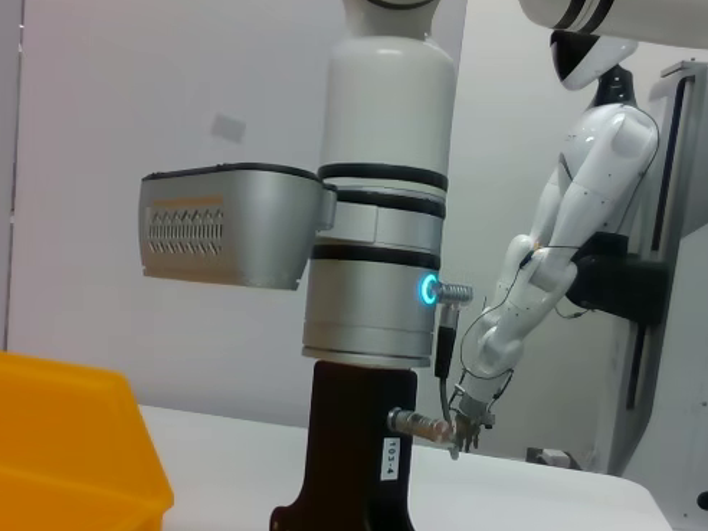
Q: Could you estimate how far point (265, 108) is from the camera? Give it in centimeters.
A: 80.7 centimeters.
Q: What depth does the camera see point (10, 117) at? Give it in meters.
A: 0.834 meters.
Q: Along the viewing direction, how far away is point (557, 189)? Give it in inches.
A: 82.1 inches.
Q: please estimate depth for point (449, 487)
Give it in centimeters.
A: 68.5 centimeters.
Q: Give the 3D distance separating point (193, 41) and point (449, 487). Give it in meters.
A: 0.455 meters.
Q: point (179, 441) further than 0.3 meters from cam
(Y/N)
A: Y.
